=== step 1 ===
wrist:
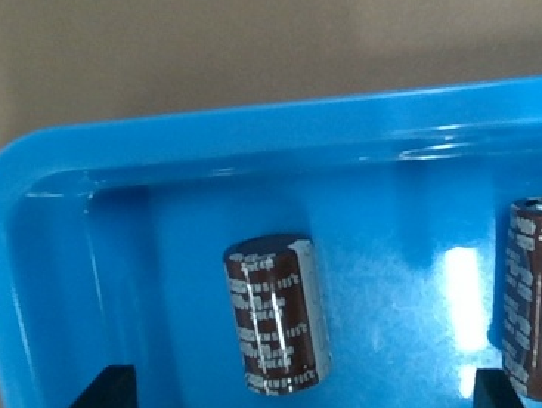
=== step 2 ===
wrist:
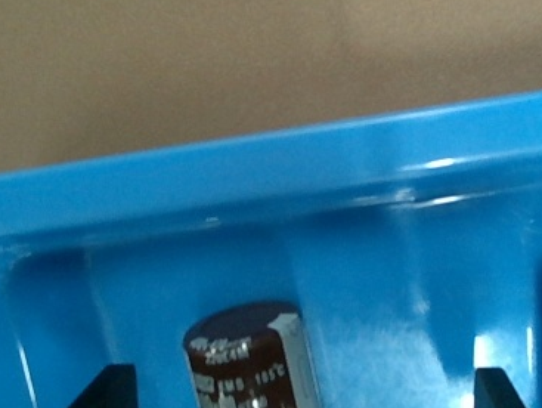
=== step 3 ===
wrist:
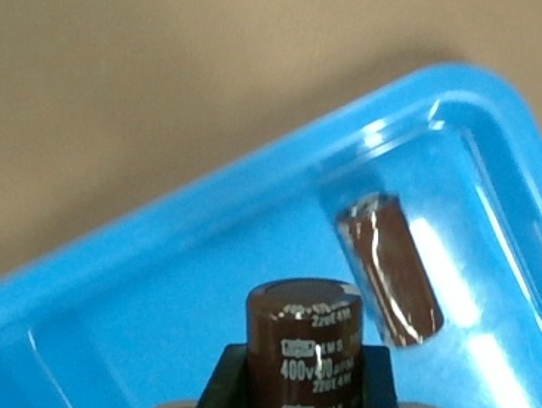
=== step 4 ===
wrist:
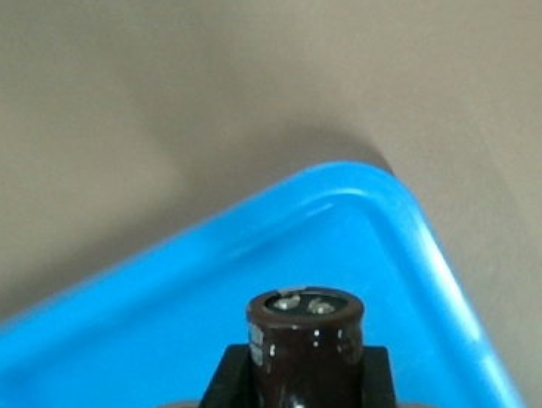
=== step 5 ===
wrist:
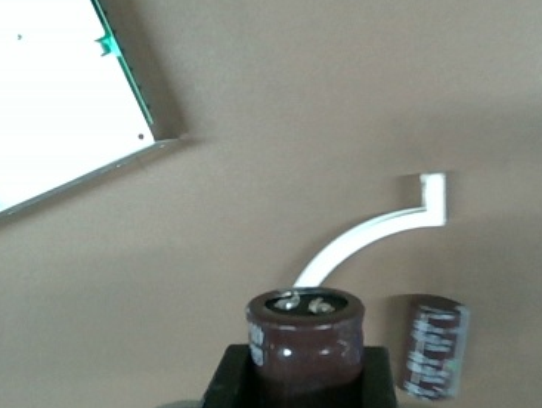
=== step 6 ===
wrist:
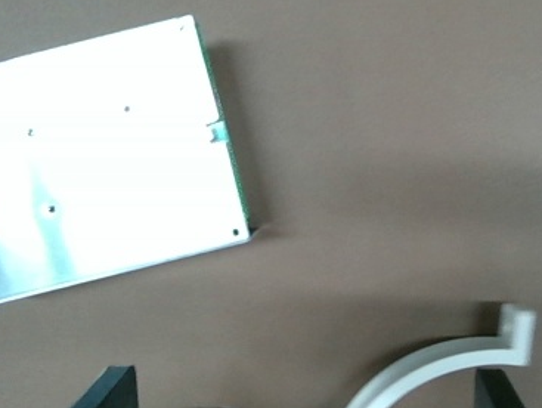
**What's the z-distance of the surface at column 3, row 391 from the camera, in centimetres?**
The depth is 30.6 centimeters.

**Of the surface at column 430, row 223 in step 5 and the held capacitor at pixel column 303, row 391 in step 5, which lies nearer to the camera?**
The held capacitor at pixel column 303, row 391 in step 5 is in front.

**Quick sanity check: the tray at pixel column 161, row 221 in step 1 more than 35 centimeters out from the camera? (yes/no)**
No.

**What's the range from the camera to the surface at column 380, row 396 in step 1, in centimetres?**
Approximately 21.1 centimeters.

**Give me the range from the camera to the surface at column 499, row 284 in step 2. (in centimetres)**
About 14.9 centimeters from the camera.

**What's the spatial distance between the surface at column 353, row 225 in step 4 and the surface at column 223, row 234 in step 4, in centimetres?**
roughly 6.4 centimeters

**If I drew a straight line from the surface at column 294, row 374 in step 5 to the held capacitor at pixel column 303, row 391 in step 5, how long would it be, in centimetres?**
Approximately 0.4 centimeters.

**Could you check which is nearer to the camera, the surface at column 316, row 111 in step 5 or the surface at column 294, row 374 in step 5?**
The surface at column 294, row 374 in step 5.

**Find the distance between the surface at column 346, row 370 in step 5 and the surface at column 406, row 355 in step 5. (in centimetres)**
About 16.4 centimeters.

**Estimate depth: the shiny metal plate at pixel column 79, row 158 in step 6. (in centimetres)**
It's roughly 25.1 centimeters from the lens.

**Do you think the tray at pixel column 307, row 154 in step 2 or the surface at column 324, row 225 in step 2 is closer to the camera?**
The tray at pixel column 307, row 154 in step 2 is closer to the camera.

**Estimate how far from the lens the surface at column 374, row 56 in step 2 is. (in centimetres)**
Depth: 14.5 centimeters.

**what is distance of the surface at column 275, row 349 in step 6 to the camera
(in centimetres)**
Looks like 29.2 centimeters.

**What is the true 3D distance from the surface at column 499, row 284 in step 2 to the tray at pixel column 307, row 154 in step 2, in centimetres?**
6.9 centimeters

